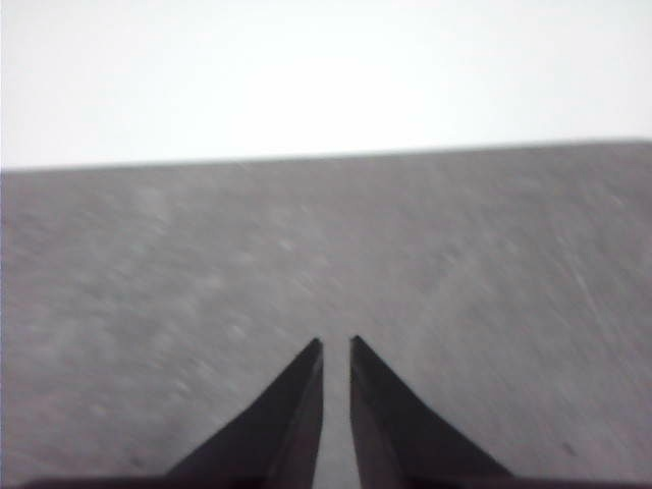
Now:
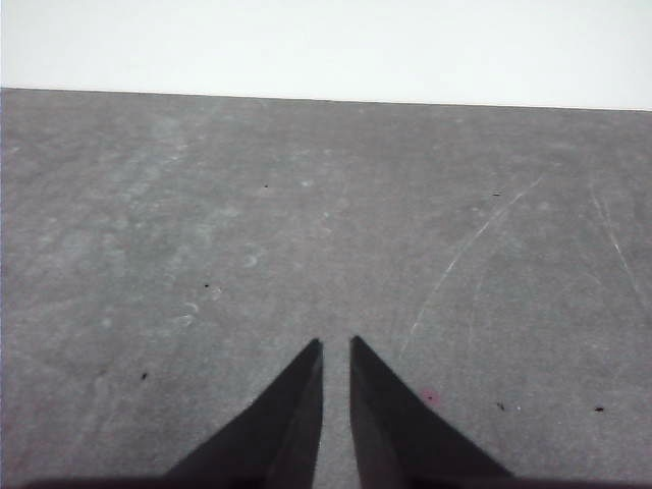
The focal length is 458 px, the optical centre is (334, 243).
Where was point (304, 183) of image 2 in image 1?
[284, 245]
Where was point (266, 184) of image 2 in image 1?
[248, 249]
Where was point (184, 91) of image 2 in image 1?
[166, 160]
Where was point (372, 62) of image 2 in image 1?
[341, 120]
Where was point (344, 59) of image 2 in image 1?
[315, 119]
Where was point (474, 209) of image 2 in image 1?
[446, 256]
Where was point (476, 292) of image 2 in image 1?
[452, 341]
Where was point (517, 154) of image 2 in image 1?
[484, 196]
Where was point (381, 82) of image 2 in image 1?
[352, 137]
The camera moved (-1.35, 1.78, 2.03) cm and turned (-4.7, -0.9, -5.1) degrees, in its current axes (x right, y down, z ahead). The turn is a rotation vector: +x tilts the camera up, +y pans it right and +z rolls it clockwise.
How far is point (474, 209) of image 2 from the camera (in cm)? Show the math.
Match in image 1: (446, 256)
Lens distortion: small
With the camera's turn undone = (446, 256) rotated by (4.7, 0.9, 5.1) degrees = (454, 229)
Shift in x = 454 - 474 = -20 px
Pixels from centre = 454 - 334 = 120 px
Depth = (focal length × move right - pixels from centre × move ahead) / shift = (458 × (-1.35) - 120 × 2.03) / (-20) = (-618.3 - 243.6) / (-20) = -861.9 / (-20) = 43.1 cm
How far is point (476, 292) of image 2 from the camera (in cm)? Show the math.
Match in image 1: (452, 341)
Lens distortion: small
With the camera's turn undone = (452, 341) rotated by (4.7, 0.9, 5.1) degrees = (450, 313)
Shift in x = 450 - 476 = -26 px
Pixels from centre = 450 - 334 = 116 px
Depth = (focal length × move right - pixels from centre × move ahead) / shift = (458 × (-1.35) - 116 × 2.03) / (-26) = (-618.3 - 235.48) / (-26) = -853.78 / (-26) = 32.8 cm
